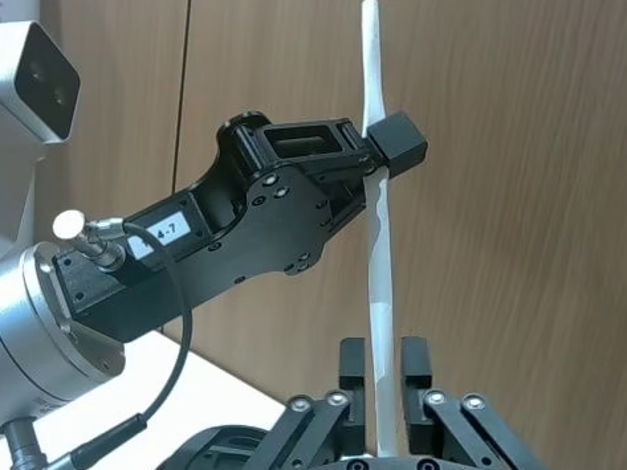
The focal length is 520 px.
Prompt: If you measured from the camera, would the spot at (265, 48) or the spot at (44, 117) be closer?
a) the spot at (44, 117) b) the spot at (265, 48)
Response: a

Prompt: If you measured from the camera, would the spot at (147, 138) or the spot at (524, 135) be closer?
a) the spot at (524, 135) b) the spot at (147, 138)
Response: a

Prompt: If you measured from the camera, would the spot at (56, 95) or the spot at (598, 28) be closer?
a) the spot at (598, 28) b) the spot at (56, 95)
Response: b

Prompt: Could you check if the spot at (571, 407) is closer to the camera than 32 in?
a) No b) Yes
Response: b

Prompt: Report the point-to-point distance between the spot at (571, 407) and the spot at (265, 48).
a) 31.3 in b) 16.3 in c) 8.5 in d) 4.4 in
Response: b

